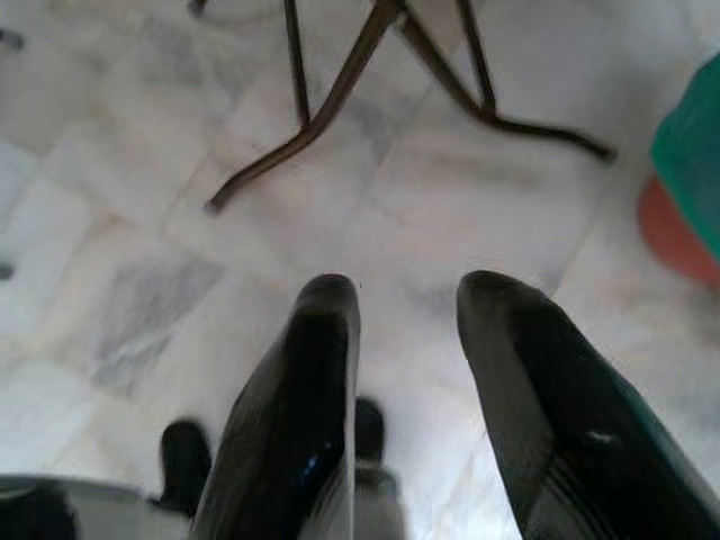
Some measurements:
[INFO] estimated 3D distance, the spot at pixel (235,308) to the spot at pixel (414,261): 28.3 cm
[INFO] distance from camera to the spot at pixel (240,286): 70.8 cm
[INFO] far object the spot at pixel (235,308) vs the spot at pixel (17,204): the spot at pixel (17,204)
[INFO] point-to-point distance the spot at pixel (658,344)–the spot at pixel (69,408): 87.1 cm
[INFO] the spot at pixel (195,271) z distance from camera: 72.4 cm
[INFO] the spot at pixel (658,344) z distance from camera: 63.1 cm
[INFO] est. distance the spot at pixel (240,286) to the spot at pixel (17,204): 46.9 cm
